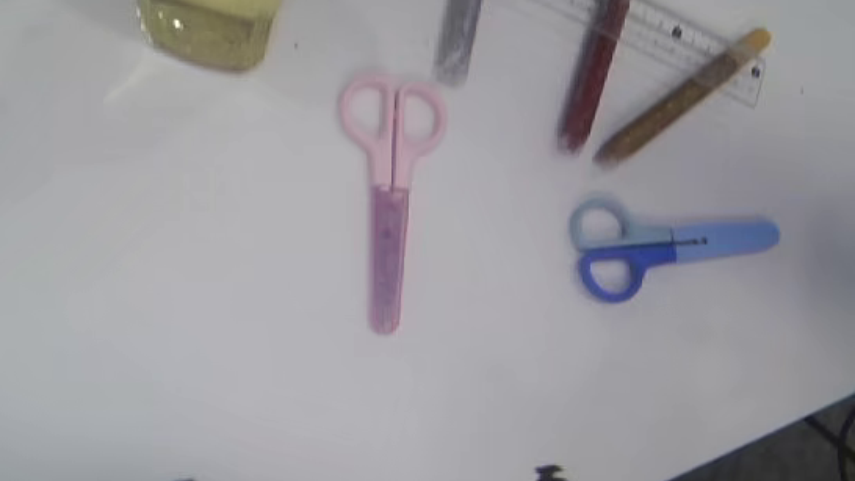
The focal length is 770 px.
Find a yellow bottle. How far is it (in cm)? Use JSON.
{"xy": [213, 24], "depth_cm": 32.0}
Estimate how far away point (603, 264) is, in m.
0.39
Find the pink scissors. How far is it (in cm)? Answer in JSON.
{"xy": [393, 152], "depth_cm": 36.9}
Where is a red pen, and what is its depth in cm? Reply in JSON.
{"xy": [602, 32], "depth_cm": 40.6}
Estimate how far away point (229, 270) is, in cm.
34.3
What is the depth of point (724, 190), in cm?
41.7
